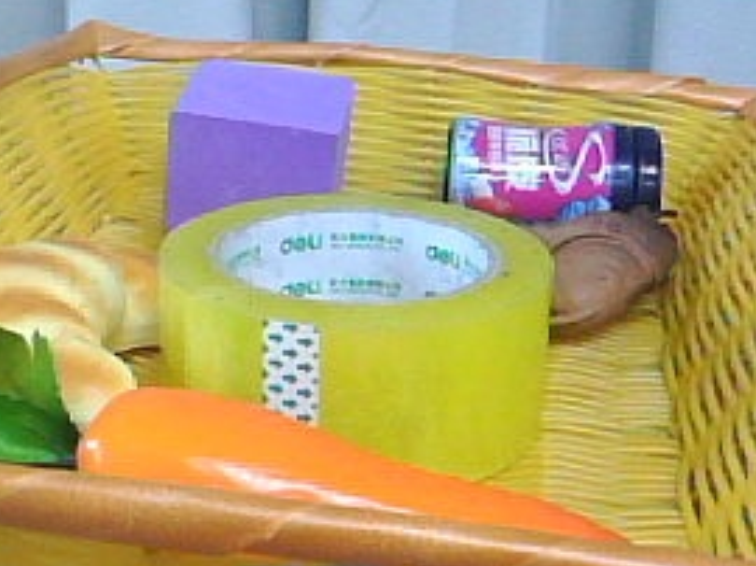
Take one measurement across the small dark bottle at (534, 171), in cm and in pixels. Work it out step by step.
True span ~ 7.7 cm
Endpoints: (449, 167), (662, 178)
Apparent span = sqrt((662 - 449)**2 + (178 - 167)**2) = 213 px
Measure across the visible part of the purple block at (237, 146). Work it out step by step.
True span ~ 6.3 cm
Endpoints: (168, 142), (349, 153)
Apparent span = sqrt((349 - 168)**2 + (153 - 142)**2) = 181 px
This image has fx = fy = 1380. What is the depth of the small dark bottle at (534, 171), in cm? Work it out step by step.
Distance from the camera = focal length * true span / apparent span = 1380 * 7.7 / 213 = 49.9 cm
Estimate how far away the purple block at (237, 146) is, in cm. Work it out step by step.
Distance from the camera = focal length * true span / apparent span = 1380 * 6.3 / 181 = 48.0 cm
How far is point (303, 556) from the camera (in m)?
0.216
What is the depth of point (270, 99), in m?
0.490
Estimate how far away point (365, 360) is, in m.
0.336
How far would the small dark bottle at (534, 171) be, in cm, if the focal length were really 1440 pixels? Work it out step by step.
Distance from the camera = focal length * true span / apparent span = 1440 * 7.7 / 213 = 52.1 cm
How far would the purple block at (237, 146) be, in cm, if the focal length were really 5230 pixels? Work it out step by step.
Distance from the camera = focal length * true span / apparent span = 5230 * 6.3 / 181 = 182.0 cm
